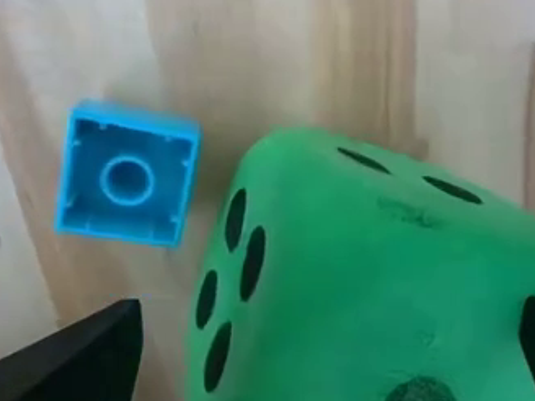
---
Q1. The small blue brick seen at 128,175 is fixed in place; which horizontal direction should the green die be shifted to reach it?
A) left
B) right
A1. A

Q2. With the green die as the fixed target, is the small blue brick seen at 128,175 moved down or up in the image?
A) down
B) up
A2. A

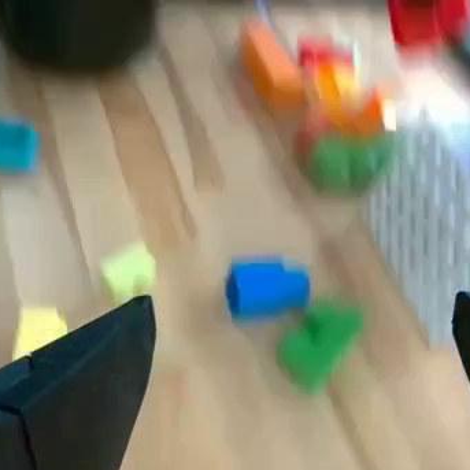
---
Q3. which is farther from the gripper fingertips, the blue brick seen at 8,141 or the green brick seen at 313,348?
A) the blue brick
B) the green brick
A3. A

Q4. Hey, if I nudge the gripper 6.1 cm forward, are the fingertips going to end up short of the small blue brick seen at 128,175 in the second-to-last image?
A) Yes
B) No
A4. B

